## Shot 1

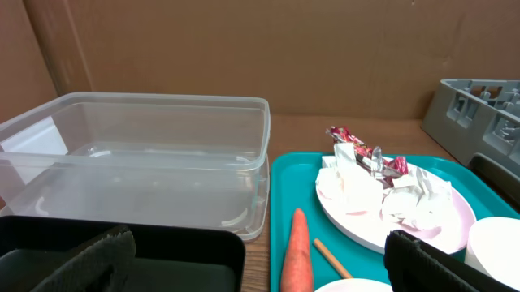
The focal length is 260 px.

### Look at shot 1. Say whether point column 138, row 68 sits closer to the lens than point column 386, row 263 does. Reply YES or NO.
NO

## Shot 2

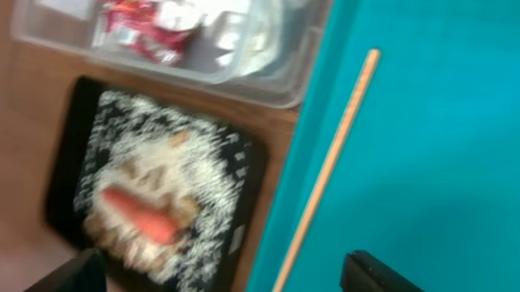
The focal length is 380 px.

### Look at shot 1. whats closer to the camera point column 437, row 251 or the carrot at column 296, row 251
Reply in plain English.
That would be point column 437, row 251.

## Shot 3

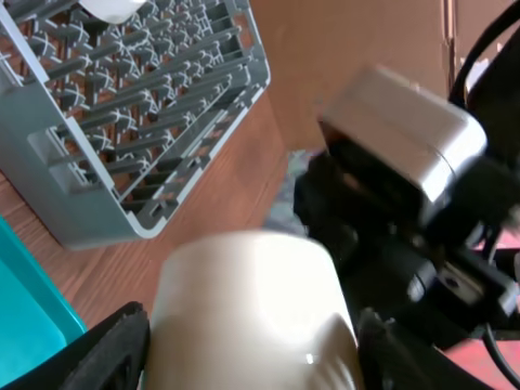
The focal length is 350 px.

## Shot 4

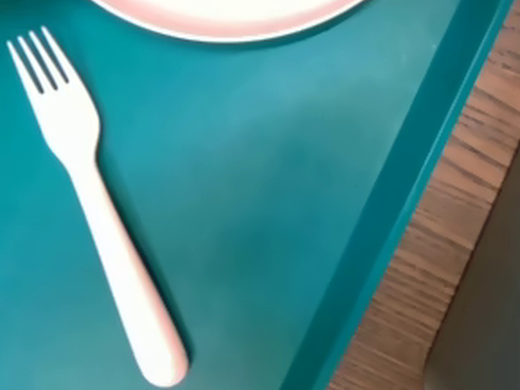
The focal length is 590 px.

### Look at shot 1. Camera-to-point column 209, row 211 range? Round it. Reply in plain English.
Approximately 0.31m.

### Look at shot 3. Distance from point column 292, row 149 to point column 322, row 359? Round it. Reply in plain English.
They're about 0.99m apart.

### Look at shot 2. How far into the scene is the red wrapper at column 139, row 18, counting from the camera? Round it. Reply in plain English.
Around 0.38m.

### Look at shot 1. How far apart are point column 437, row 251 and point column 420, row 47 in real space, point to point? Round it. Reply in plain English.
My estimate is 0.59m.

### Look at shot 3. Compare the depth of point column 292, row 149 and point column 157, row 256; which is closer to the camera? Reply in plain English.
Point column 157, row 256 is closer.

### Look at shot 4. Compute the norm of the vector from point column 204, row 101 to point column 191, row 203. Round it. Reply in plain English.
It's about 0.04m.

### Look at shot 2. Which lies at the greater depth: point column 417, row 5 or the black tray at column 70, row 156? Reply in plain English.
It's the black tray at column 70, row 156.

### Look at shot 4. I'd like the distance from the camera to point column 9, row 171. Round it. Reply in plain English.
Around 0.26m.

